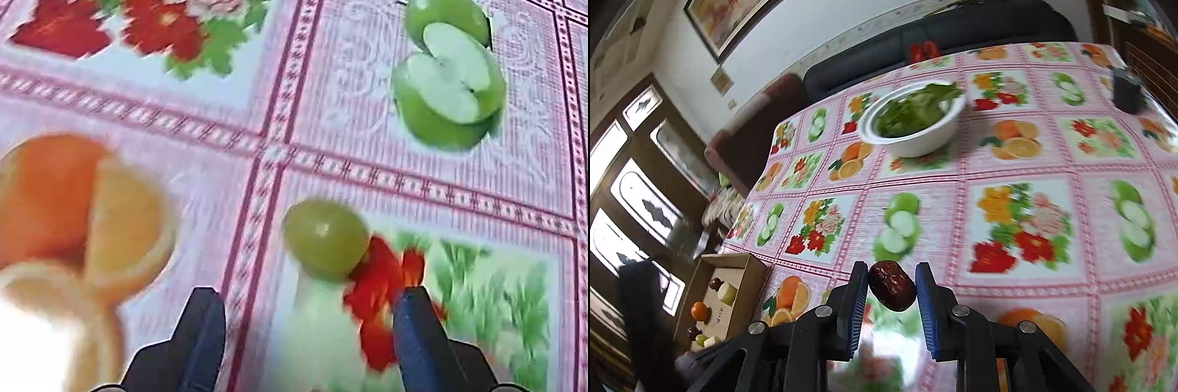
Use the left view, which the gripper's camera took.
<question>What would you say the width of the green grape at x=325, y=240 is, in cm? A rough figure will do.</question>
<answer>3cm.</answer>
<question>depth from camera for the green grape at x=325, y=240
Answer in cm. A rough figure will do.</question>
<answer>15cm.</answer>
